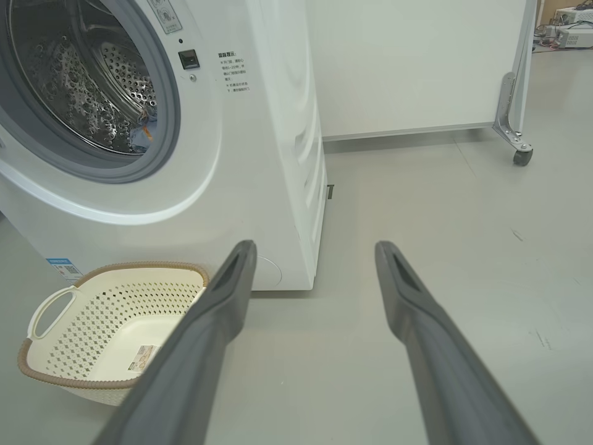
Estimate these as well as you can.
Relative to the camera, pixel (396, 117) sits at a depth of 103.6 cm.
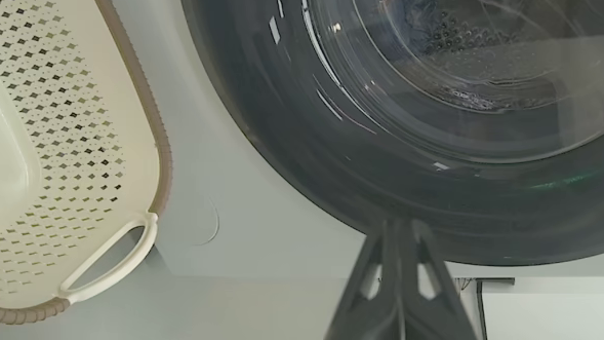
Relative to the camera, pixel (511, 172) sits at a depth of 42.6 cm.
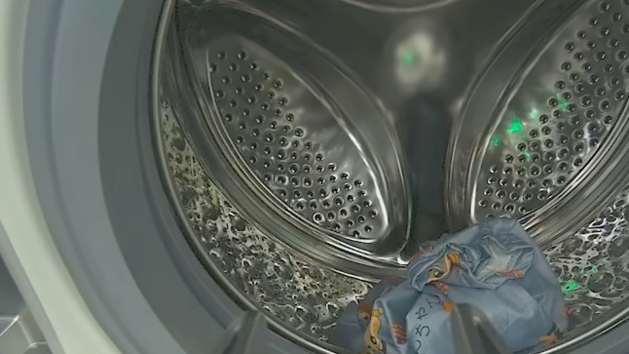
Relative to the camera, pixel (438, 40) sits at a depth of 47.0 cm.
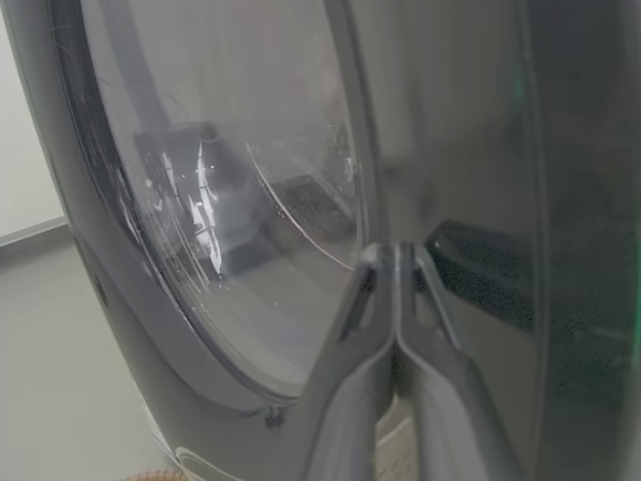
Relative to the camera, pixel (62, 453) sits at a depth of 68.8 cm.
